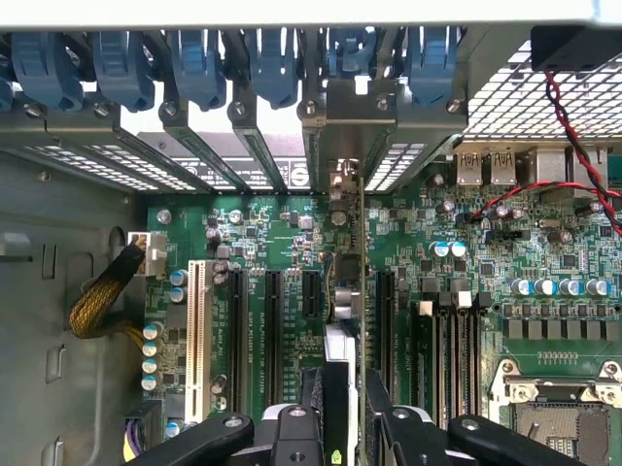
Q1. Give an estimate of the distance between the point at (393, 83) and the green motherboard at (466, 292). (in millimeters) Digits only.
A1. 128

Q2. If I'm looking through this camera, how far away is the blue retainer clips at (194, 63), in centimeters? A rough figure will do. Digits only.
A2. 9

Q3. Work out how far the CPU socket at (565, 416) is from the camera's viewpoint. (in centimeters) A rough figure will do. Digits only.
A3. 21

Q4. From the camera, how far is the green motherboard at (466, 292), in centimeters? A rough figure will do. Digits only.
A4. 19

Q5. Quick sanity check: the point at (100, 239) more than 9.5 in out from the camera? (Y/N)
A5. N

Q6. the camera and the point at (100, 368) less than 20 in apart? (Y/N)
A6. Y

